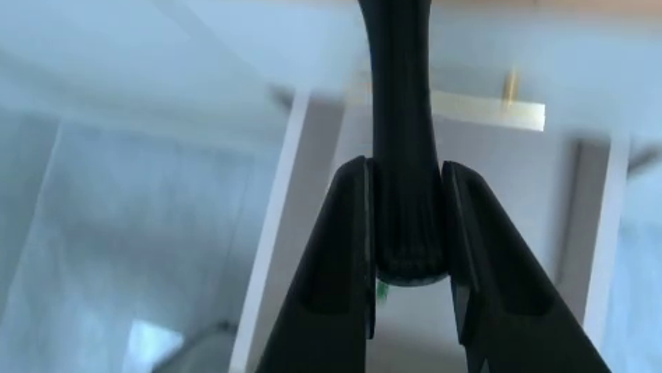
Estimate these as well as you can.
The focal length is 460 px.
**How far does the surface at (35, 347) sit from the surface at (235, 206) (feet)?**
2.1 feet

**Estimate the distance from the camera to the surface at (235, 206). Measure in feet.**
3.6 feet

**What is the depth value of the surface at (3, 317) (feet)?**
4.0 feet

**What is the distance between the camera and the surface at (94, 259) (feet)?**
3.9 feet

